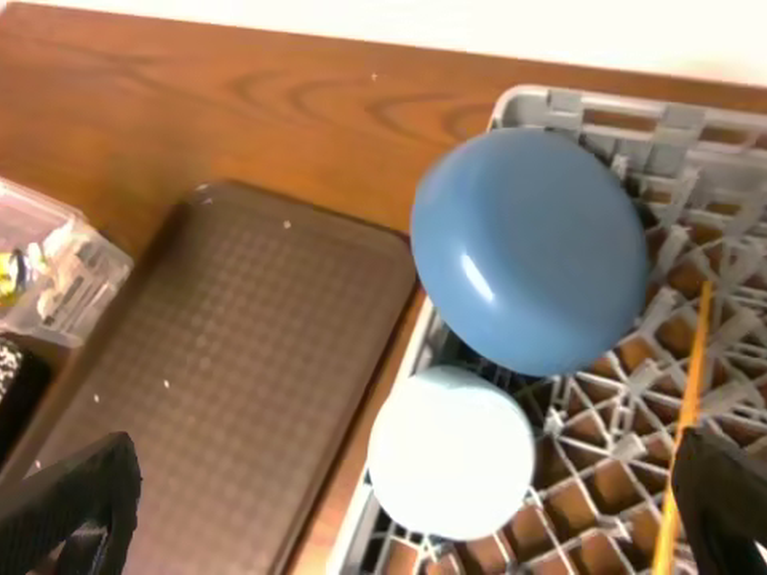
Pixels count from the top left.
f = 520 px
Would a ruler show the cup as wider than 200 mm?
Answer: no
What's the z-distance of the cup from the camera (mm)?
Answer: roughly 327 mm
